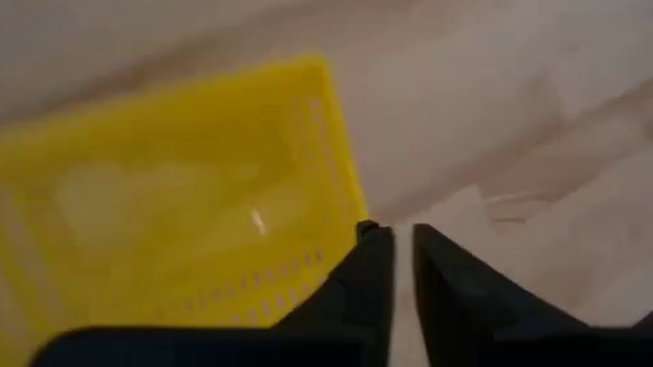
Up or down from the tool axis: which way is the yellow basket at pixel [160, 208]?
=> Down.
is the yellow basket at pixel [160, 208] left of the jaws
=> Yep.
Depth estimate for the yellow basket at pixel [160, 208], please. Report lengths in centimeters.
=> 22.1 cm.
